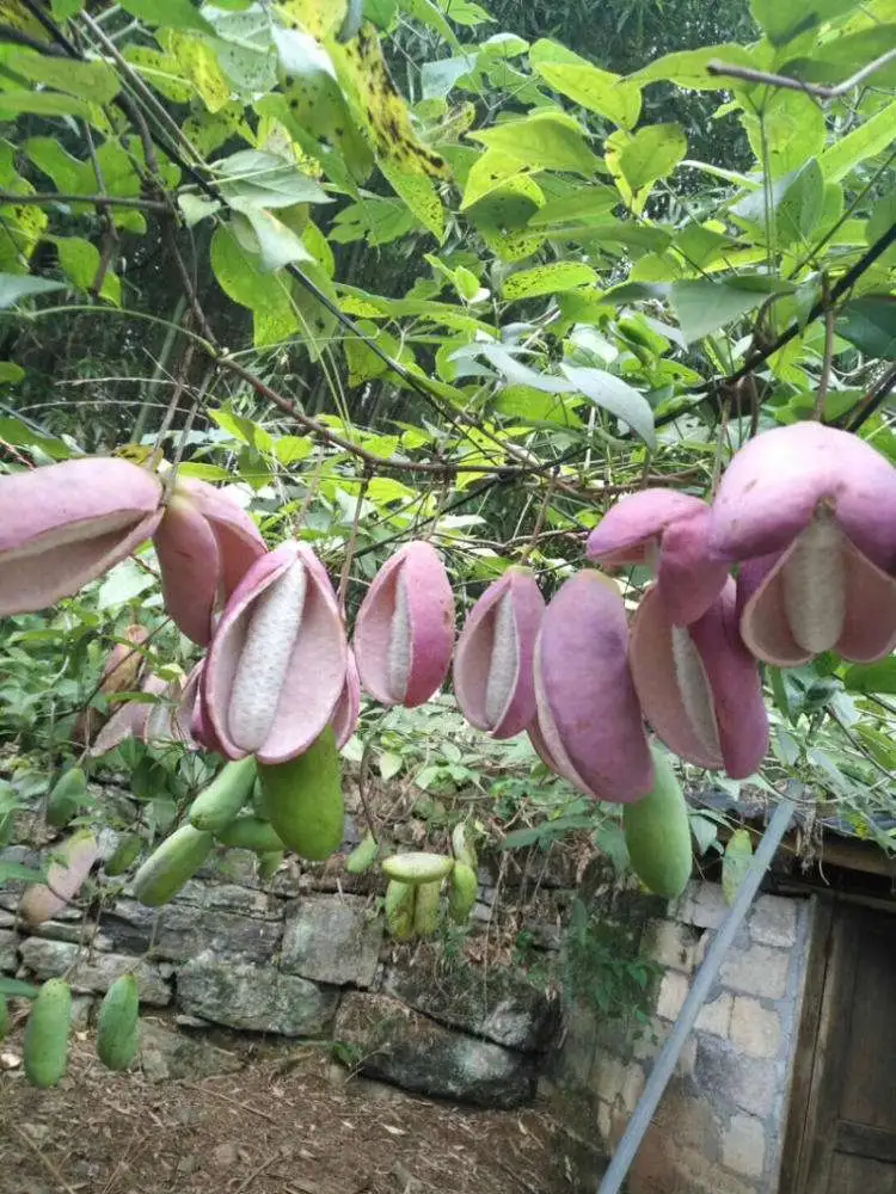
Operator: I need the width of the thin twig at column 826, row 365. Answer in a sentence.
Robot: The thin twig at column 826, row 365 is roughly 0.4 cm across.
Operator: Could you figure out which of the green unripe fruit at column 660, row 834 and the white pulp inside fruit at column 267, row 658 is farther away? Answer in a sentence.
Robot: Comparing the green unripe fruit at column 660, row 834 with the white pulp inside fruit at column 267, row 658, the object at greater depth is the green unripe fruit.
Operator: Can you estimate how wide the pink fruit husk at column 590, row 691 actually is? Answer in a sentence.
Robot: The span of the pink fruit husk at column 590, row 691 from edge to edge is 4.2 cm.
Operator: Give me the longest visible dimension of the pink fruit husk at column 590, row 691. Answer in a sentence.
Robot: The true length of the pink fruit husk at column 590, row 691, not its pixel size, is 9.7 cm.
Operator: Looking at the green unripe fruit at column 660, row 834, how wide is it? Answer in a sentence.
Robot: A gripper closing on the green unripe fruit at column 660, row 834 needs an opening of about 3.3 cm.
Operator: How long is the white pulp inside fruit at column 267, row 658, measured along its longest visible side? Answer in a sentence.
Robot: End to end, the white pulp inside fruit at column 267, row 658 spans about 8.6 cm.
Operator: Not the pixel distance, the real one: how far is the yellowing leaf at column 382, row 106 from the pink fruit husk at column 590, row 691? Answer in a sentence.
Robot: The yellowing leaf at column 382, row 106 and the pink fruit husk at column 590, row 691 are 28.1 cm apart.
